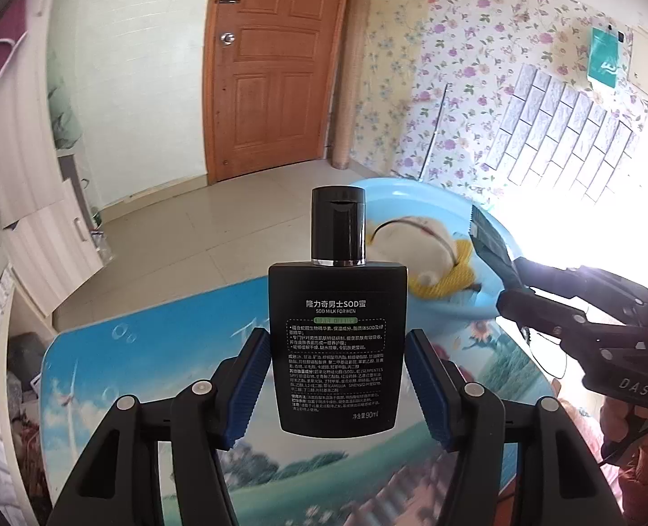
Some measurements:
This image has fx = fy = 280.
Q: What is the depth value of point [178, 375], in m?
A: Relative to the camera, point [178, 375] sits at a depth of 0.229 meters.
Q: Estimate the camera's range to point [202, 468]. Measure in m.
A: Point [202, 468] lies at roughly 0.044 meters from the camera.
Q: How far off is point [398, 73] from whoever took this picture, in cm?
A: From the viewpoint of this photo, point [398, 73] is 128.7 centimeters away.
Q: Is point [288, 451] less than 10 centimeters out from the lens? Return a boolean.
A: False
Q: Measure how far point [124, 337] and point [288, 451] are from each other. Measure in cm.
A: The estimated distance from point [288, 451] to point [124, 337] is 21.7 centimeters.
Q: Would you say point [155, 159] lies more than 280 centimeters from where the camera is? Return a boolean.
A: False
